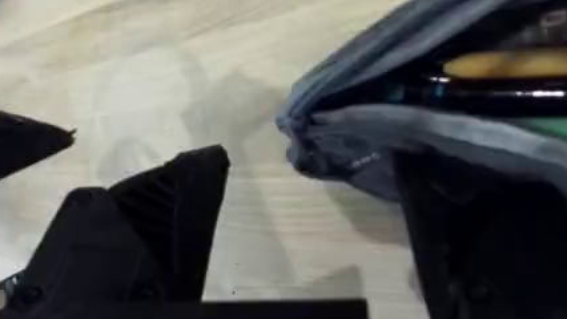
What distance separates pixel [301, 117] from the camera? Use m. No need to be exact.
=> 0.19m
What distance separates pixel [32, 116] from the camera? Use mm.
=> 497mm
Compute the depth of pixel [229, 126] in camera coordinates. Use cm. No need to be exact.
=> 33cm
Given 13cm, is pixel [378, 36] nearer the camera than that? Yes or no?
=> no
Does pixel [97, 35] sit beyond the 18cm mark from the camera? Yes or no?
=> yes
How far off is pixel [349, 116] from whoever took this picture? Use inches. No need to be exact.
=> 7in
